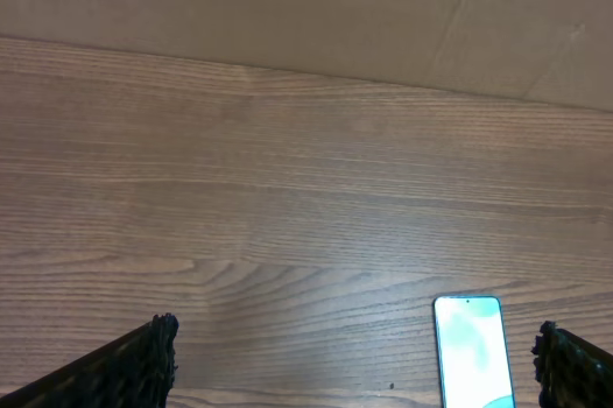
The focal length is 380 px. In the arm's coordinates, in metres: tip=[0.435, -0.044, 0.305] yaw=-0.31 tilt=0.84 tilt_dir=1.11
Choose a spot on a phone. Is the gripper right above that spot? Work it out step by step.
Phone: at (471, 337)
Spot straight below the gripper: (309, 352)
Gap right in the image ≈ 0.170 m
Gap up in the image ≈ 0.017 m
Image right, in the arm's axes = (cos(yaw), sin(yaw)) = (cos(-0.31), sin(-0.31)) = (0.952, -0.305)
Image up, in the arm's axes = (-sin(yaw), cos(yaw)) = (0.305, 0.952)
Move = gap right × image right + gap up × image up = 0.170 × (0.952, -0.305) + 0.017 × (0.305, 0.952) = (0.167, -0.036) m
Target = tip + move = (0.435, -0.044) + (0.167, -0.036) = (0.602, -0.080) m
Distance to move = √(0.167² + (-0.036)²) = 0.171 m
Lined up (within 0.02 m)? 0.171 ≥ 0.02, so no
